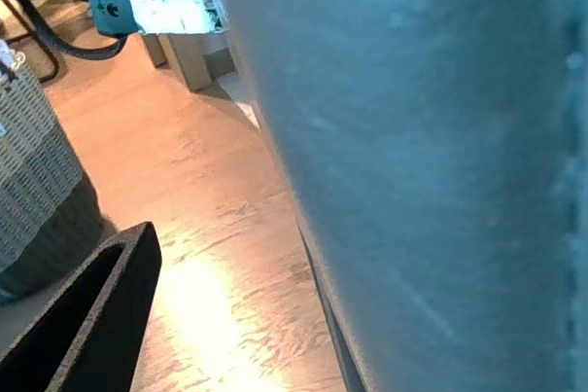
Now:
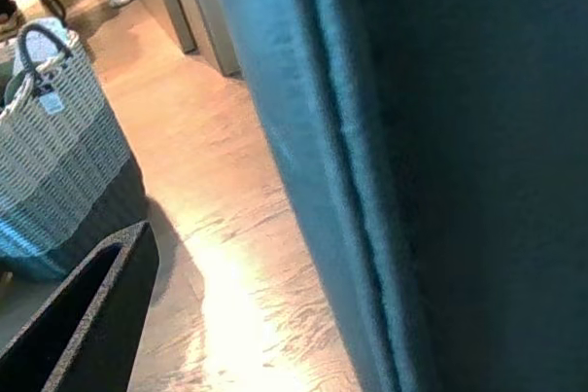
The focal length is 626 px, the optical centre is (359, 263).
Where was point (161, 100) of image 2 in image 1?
[128, 115]
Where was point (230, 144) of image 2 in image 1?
[191, 163]
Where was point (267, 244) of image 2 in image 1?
[219, 267]
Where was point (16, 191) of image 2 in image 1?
out of view
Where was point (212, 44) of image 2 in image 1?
[178, 60]
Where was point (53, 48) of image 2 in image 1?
out of view
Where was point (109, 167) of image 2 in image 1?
[58, 189]
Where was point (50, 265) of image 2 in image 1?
out of view
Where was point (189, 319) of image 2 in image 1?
hidden
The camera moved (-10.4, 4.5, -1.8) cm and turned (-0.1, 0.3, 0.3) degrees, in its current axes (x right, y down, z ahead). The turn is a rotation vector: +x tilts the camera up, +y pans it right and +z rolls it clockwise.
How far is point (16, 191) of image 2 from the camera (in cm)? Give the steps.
In image 1: out of view, so can't triangulate
Depth by eye ≈ 105.9 cm
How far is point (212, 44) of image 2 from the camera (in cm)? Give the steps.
In image 1: (178, 60)
Lens distortion: small
With the camera's turn undone = (178, 60) rotated by (0.1, -0.3, -0.3) degrees = (173, 59)
Parallax in x = 173 − 212 = -39 px
Pixels from centre = 173 − 359 = -186 px
Depth = (focal length × move right − pixels from centre × move ahead) / parallax = (626 × (-10.4) − (-186) × (-1.8)) / (-39) = (-6510.4 − 334.8) / (-39) = -6845.2 / (-39) = 175.5 cm
